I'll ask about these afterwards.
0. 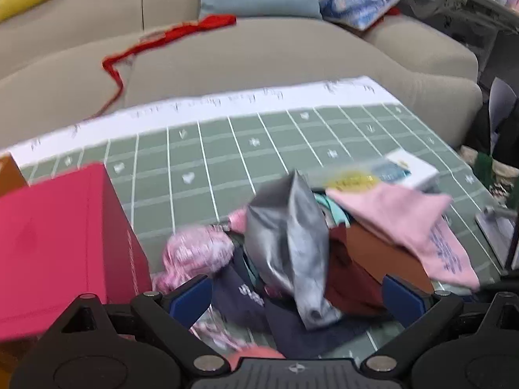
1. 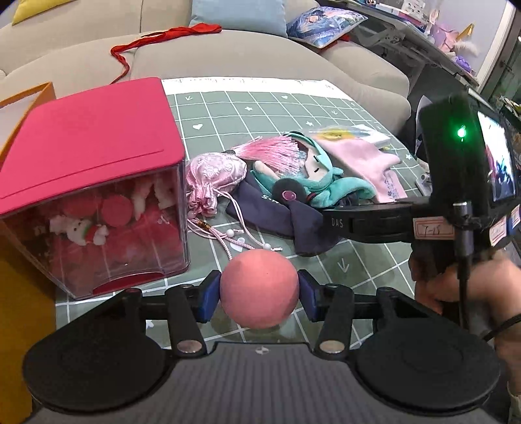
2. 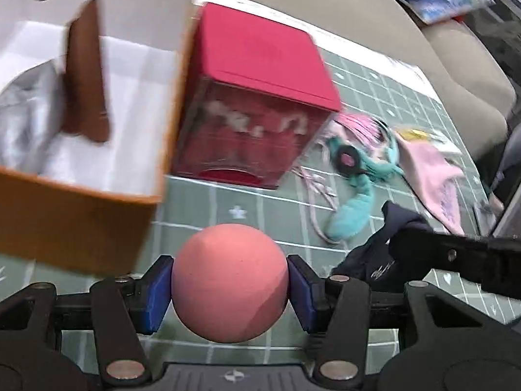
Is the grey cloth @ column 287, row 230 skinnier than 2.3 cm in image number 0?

No

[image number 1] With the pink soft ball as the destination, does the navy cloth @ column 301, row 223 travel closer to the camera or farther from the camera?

Closer

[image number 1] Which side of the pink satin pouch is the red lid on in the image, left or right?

Left

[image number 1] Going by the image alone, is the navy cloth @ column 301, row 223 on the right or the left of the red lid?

Right

